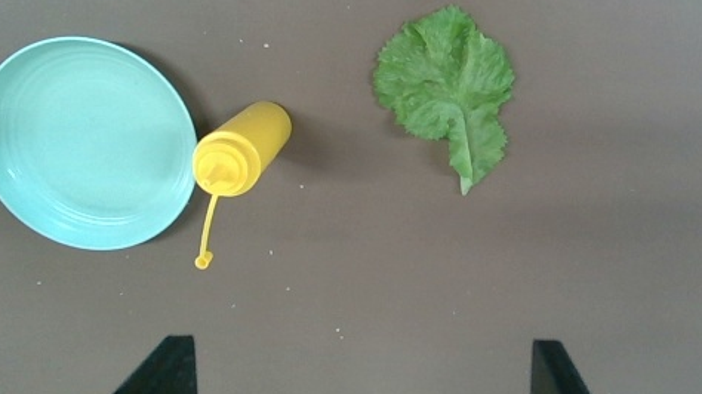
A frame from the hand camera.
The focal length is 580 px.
Could you tell me the width of the green lettuce leaf? Use a full sentence.
=> The physical width of the green lettuce leaf comes out to 0.144 m.
distance the mint-green plate seen at column 82, row 142 and the yellow squeeze bottle seen at column 243, row 148
Use a full sentence.
=> From the mint-green plate to the yellow squeeze bottle it is 0.235 m.
Guess how far the yellow squeeze bottle is from the lens. Use a full sentence.
=> The range from the camera to the yellow squeeze bottle is 0.393 m.
